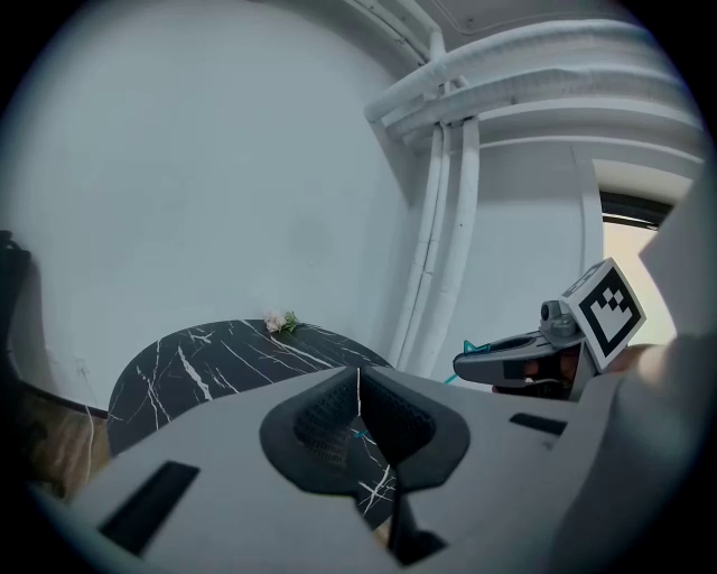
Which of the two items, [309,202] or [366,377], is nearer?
[366,377]

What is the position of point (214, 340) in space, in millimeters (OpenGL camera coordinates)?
(-522, -200, -490)

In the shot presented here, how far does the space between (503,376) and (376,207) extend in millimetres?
1087

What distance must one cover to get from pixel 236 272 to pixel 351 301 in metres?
0.658

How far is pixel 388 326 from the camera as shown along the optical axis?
48.16 inches

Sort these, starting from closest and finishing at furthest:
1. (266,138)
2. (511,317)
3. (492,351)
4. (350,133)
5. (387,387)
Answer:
(387,387), (492,351), (266,138), (511,317), (350,133)

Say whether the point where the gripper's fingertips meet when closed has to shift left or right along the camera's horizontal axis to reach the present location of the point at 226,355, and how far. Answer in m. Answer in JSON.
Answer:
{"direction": "left", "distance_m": 0.425}

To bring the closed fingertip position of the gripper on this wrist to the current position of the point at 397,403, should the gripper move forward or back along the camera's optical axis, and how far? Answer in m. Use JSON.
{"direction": "back", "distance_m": 0.038}

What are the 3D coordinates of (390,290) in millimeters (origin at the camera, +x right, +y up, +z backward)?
(234, -42, -1235)

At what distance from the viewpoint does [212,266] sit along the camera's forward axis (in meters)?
0.582

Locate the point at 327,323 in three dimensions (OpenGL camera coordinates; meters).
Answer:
(-0.186, -0.229, -0.993)

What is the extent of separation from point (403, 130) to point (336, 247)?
0.943 m

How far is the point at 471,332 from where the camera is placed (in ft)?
2.670

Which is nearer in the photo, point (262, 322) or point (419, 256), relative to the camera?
point (262, 322)

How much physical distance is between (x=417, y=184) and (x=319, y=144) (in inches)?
31.43

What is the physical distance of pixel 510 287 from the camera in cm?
68.1

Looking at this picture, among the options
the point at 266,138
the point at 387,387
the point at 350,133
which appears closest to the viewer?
the point at 387,387

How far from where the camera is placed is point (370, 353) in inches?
26.97

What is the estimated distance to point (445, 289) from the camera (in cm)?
73.3

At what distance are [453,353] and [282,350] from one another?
2.935ft

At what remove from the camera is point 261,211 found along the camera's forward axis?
26.07 inches

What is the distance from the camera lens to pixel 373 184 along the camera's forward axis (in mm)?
981

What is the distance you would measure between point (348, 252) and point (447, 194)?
64.5 cm

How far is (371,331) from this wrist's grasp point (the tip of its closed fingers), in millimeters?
1169

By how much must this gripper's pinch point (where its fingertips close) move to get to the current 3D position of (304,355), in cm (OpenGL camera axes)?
(-20.2, -19.9, -45.4)

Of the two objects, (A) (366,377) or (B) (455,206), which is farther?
(B) (455,206)

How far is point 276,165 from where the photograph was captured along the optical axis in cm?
64.1
